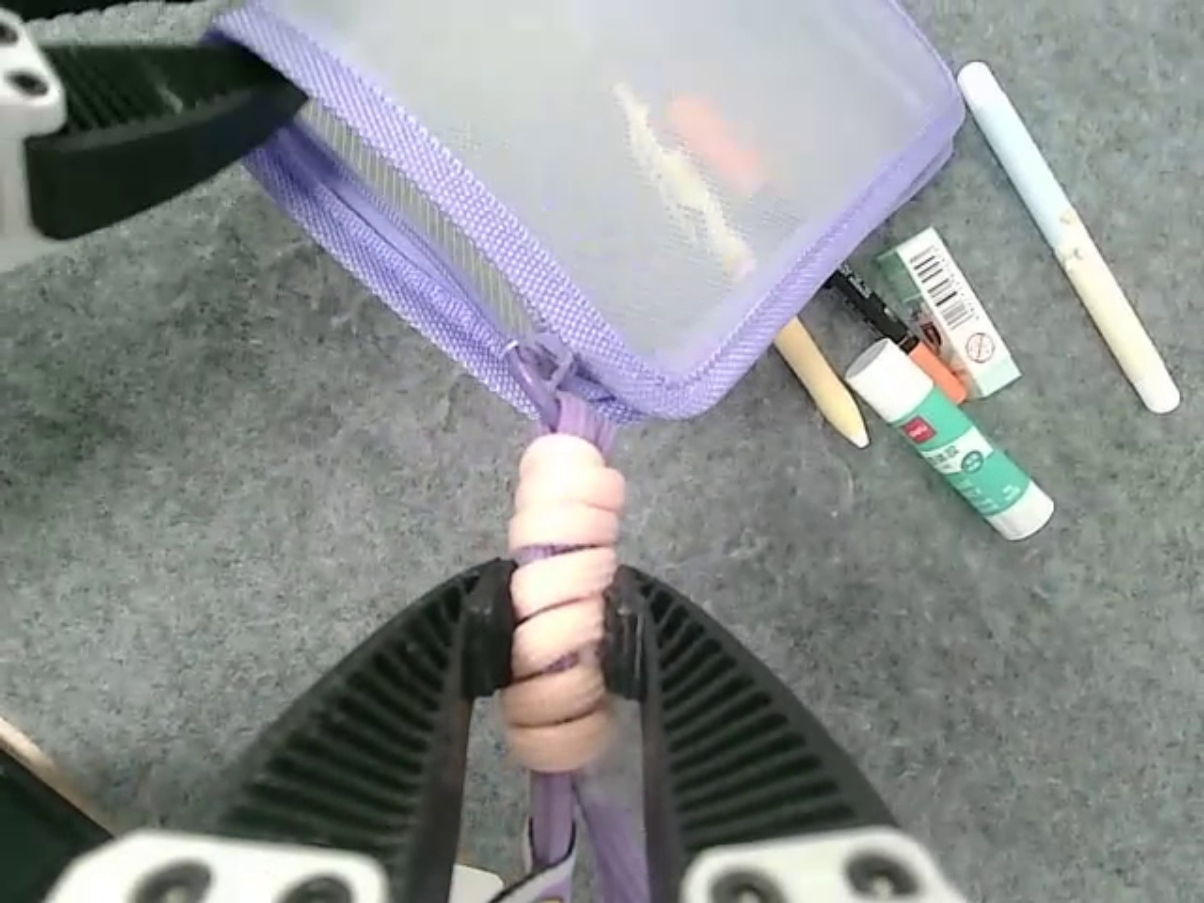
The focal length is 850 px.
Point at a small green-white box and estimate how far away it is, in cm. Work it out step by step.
Position in the image: (950, 311)
Edges: (902, 244), (995, 392)
Span in pixels = sqrt((995 - 902)^2 + (392 - 244)^2) = 175 px
True span: about 5.9 cm
Distance = focal length * true span / span in pixels = 850 * 5.9 / 175 = 28.7 cm
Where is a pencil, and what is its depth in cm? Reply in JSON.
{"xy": [823, 375], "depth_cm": 28.3}
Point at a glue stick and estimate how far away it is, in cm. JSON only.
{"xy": [950, 441], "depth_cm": 27.9}
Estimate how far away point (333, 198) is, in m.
0.195
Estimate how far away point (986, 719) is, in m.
0.295
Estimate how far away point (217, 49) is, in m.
0.169
